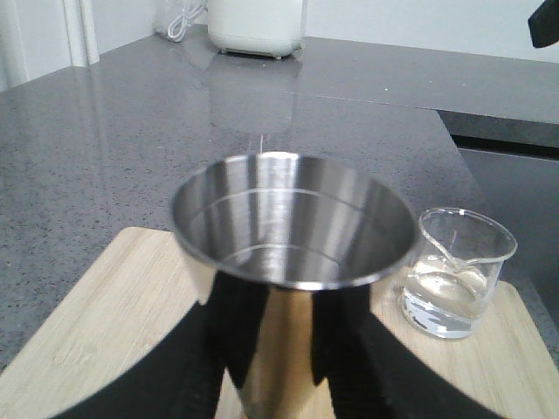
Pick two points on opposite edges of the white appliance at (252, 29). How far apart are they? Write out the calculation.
True span ~ 20.2 cm
Edges: (208, 29), (302, 29)
Apparent span = 302 - 208 = 94 px
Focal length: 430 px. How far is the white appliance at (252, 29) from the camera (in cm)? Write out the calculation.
Depth = focal length * true span / apparent span = 430 * 20.2 / 94 = 92.4 cm
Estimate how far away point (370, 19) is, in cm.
117.4
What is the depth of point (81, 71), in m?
0.742
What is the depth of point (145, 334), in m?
0.235
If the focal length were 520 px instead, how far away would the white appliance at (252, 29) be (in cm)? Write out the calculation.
Depth = focal length * true span / apparent span = 520 * 20.2 / 94 = 111.7 cm
